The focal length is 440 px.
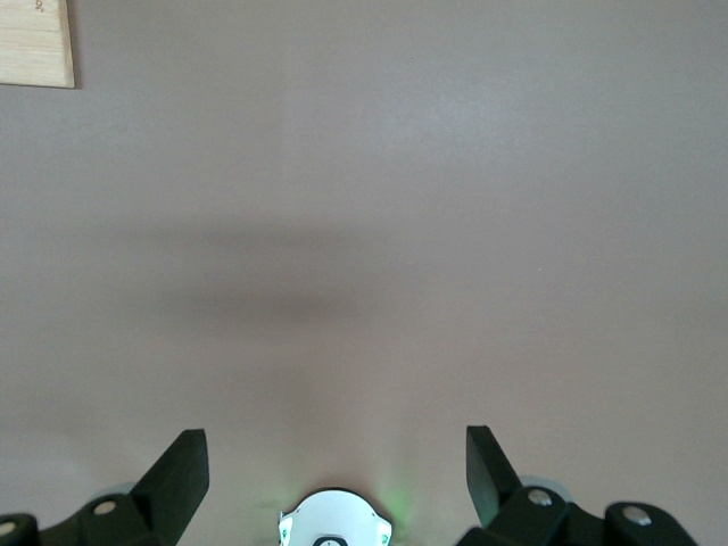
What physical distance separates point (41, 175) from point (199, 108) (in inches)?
9.91

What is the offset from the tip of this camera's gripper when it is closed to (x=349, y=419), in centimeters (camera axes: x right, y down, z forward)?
(-1.6, 17.1, 53.8)

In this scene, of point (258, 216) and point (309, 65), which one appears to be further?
point (258, 216)

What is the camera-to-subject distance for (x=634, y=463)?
70.7cm

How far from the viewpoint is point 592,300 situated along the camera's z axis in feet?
2.106

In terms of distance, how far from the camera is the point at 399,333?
2.176 ft

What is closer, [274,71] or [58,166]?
[274,71]

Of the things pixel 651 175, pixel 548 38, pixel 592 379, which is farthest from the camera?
pixel 592 379

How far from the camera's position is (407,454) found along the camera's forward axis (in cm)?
71.5

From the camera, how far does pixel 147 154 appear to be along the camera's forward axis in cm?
60.7

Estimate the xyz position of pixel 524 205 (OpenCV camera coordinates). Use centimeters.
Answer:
(22.0, -9.7, 61.1)

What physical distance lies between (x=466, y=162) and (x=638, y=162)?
0.765ft

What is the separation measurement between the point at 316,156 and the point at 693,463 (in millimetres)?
763

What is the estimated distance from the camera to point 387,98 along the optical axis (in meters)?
0.582

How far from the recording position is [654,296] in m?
0.638

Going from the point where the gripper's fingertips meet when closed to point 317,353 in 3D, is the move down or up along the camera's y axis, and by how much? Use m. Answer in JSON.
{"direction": "down", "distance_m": 0.060}

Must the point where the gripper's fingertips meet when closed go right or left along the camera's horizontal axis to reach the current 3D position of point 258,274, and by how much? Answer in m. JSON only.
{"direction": "left", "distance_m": 0.148}

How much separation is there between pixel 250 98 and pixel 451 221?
0.319 m

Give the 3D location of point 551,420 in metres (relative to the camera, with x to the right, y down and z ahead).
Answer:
(0.291, 0.230, 0.692)

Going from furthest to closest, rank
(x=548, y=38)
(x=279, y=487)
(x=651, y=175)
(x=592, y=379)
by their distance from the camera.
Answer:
(x=279, y=487) → (x=592, y=379) → (x=651, y=175) → (x=548, y=38)

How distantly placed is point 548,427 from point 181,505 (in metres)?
0.685

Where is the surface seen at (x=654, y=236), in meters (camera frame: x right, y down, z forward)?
(0.407, -0.055, 0.617)

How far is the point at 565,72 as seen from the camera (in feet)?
1.863

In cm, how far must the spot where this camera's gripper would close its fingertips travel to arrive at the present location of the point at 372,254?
47.9

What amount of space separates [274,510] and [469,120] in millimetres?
697

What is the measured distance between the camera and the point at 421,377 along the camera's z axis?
0.680 m

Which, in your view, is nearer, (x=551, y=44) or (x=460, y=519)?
(x=551, y=44)
